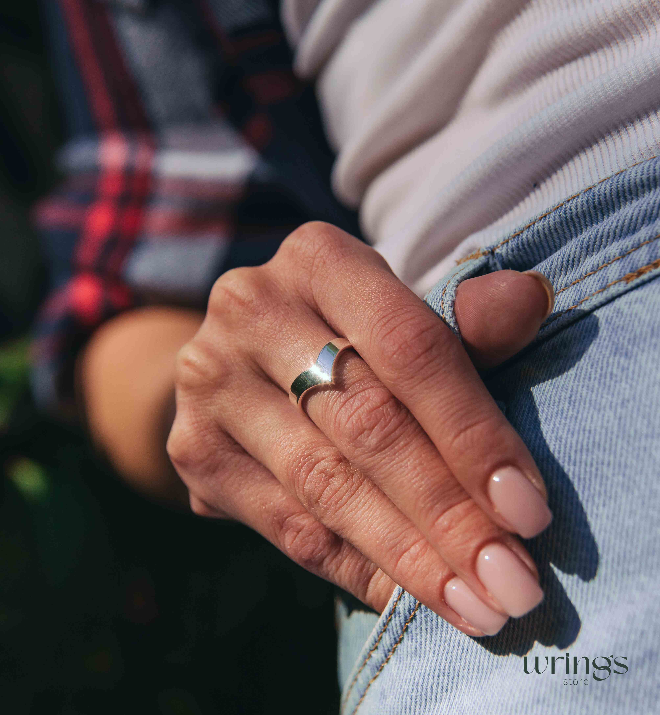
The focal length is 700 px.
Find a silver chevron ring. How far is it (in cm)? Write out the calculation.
Pixel: (318, 370)
Opposite edges: (292, 402), (345, 338)
Size in the image = sqrt((345 - 292)**2 + (402 - 338)**2) = 83 px
Real size ~ 1.9 cm
Distance from the camera = focal length * real size / size in the image = 700 * 1.9 / 83 = 16.0 cm
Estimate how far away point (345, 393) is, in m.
0.157
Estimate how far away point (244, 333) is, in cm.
17.8
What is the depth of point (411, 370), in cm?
14.6
